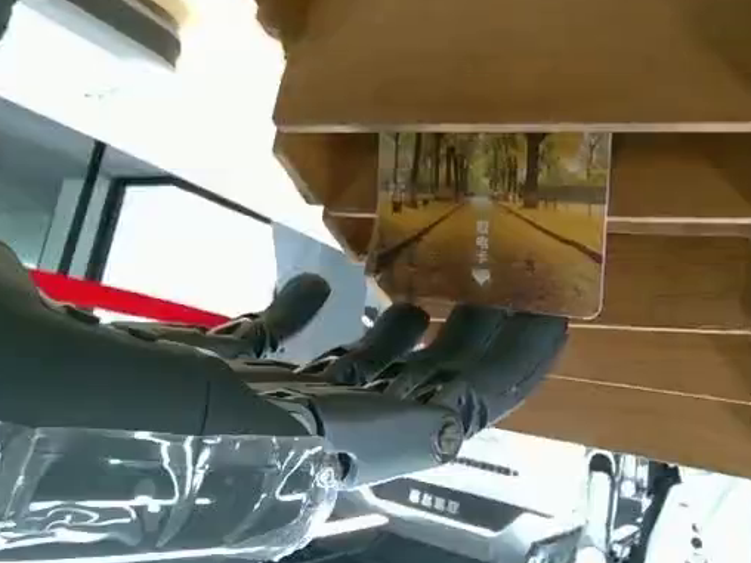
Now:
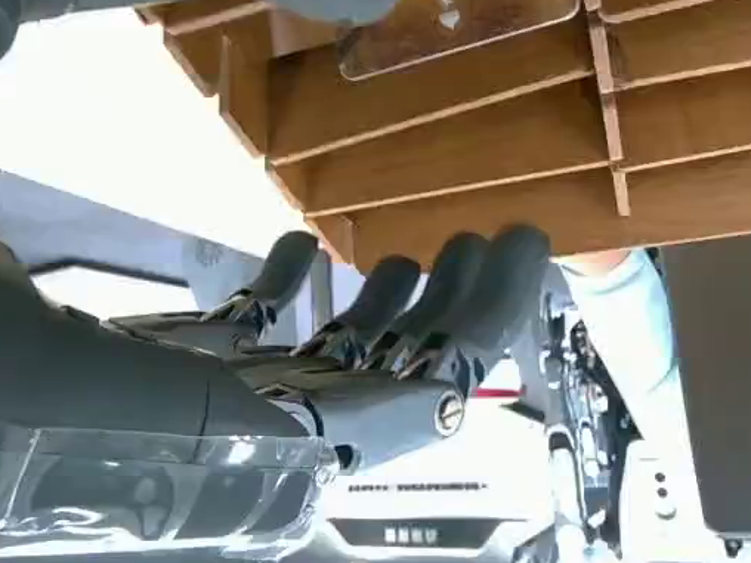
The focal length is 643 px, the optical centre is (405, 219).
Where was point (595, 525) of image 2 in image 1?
[619, 555]
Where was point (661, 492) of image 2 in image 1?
[695, 542]
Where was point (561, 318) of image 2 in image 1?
hidden
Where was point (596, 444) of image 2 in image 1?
[638, 476]
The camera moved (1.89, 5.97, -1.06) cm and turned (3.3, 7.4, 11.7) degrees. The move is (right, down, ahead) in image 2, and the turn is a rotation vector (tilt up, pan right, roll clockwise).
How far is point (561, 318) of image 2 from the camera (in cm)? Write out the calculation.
In image 1: hidden, so can't triangulate
Depth: about 215.8 cm
